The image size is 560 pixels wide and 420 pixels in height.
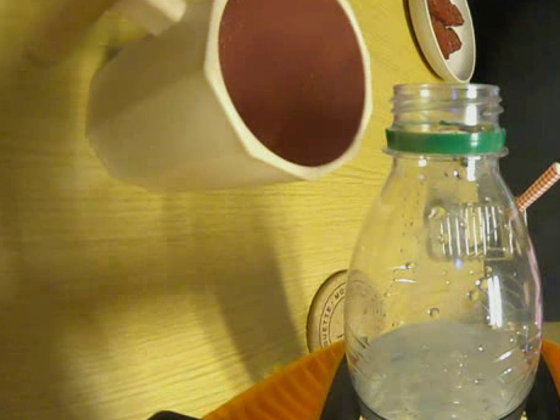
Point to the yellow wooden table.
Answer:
(26,266)

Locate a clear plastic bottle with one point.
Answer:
[442, 278]

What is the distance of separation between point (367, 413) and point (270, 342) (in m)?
0.184

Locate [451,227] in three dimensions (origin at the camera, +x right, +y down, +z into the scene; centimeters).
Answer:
(4.0, 0.5, 8.8)

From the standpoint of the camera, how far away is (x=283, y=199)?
320 mm

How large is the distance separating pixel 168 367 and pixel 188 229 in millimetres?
100

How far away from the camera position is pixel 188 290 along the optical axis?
25.1 cm

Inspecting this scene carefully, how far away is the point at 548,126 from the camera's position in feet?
1.687

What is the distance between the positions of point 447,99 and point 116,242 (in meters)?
0.201

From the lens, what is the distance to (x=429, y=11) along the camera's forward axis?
0.456 meters

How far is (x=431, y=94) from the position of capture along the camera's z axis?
8.4 centimetres

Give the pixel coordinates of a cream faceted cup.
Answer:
(233, 77)

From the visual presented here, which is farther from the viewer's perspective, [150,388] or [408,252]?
[150,388]

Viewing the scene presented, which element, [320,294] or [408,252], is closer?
[408,252]

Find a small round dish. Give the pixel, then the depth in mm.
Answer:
(441,18), 485 mm

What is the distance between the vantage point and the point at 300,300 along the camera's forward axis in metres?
0.320

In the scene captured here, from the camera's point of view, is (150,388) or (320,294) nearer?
(150,388)

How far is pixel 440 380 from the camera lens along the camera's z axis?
9.2 cm

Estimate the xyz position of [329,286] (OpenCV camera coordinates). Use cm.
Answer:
(4.0, 7.7, 34.5)

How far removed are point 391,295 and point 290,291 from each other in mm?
223

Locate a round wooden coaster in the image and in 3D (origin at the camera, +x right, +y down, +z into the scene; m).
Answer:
[328,312], at (0.037, 0.102, 0.340)

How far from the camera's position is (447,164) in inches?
3.43

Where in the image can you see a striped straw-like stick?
(539,186)
